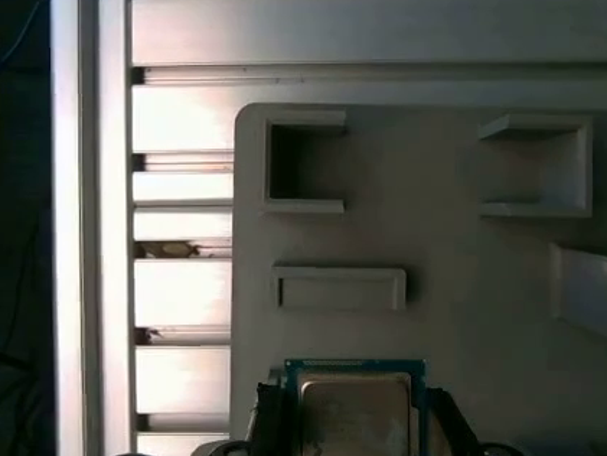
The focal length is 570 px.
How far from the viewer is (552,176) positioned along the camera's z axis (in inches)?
9.24

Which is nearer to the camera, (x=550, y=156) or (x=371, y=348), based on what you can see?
(x=550, y=156)

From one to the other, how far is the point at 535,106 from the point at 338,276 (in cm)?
11.8

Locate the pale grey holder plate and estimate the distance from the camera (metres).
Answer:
(460, 274), 0.253 metres

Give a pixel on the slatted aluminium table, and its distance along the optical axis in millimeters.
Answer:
(431, 0), 252 millimeters

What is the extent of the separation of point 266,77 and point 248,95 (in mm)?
12

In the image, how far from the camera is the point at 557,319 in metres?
0.253

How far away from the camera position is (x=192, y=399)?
0.268 m

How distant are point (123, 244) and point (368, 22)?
0.496 ft

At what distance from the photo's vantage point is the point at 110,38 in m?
0.258

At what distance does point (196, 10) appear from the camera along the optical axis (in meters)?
0.256

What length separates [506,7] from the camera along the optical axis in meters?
0.251

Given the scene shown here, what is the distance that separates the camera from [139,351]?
0.876 ft

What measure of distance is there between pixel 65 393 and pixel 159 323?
0.053 m

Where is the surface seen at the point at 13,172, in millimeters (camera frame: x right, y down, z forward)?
(-560, -108, 1104)

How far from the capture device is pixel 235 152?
25.5 centimetres

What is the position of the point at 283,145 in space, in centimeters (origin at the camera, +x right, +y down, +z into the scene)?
(-0.9, -3.6, 24.6)

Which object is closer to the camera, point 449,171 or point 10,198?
point 449,171
